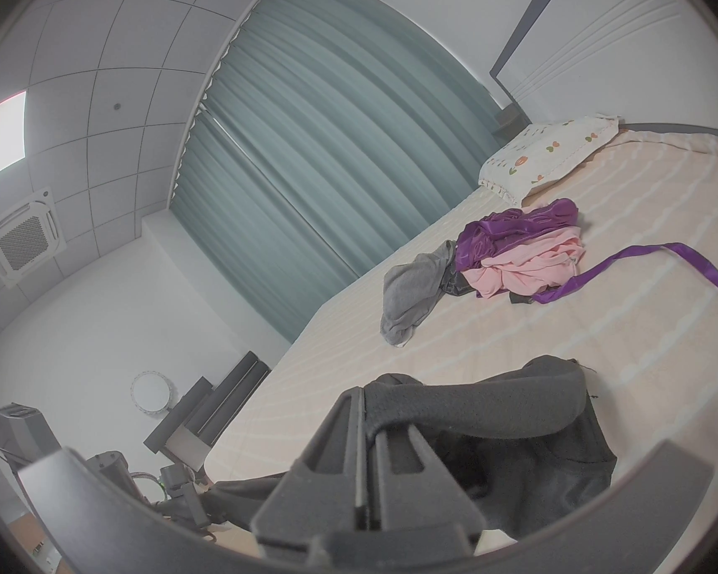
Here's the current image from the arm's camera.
From where the picture was taken, the point at (238, 118) is about 1.50 metres away.
In this image, the depth of the point at (429, 225) is roughly 1.55 metres.
The distance from the camera to the point at (199, 365) is 2.27 metres.
The distance between the lens and the point at (333, 205) is 1.71 metres.
A string stretched from the point at (429, 225) to the point at (443, 106) would measure 0.85 metres.
The point at (392, 185) appears at a camera distance of 1.48 metres.
Along the camera's viewing axis, the point at (557, 289) is 0.26 metres out.
